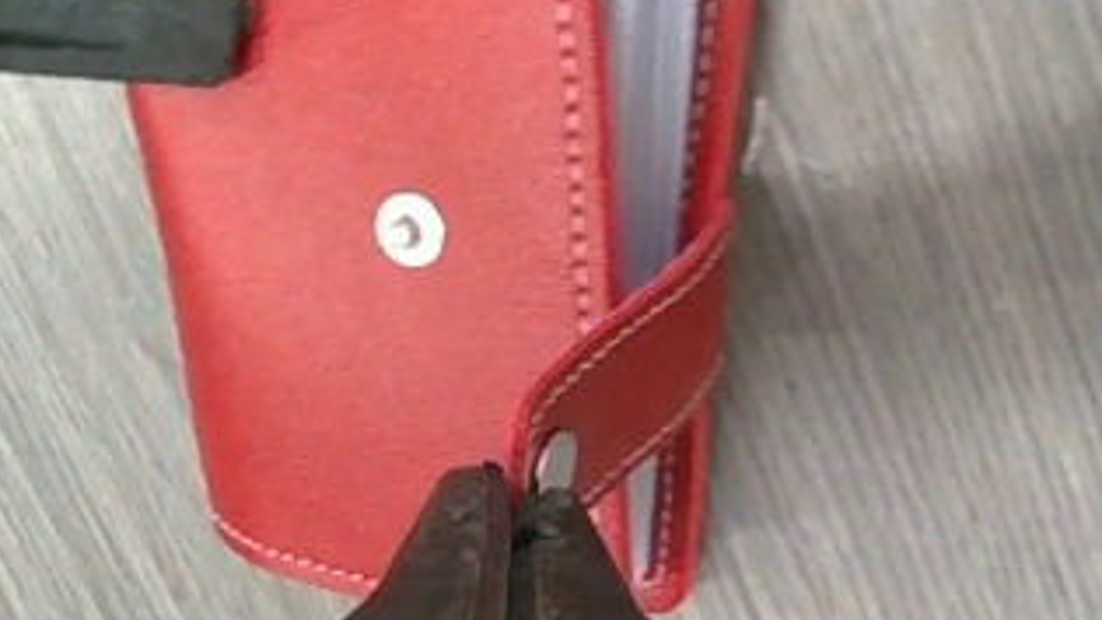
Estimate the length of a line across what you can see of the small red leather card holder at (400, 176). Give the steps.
True size ≈ 7.4 cm
Opposite edges: (152, 182), (729, 182)
Size in pixels = 729 - 152 = 577 px
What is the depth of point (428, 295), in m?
0.18
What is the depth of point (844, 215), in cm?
18.4
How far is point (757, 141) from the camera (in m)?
0.18
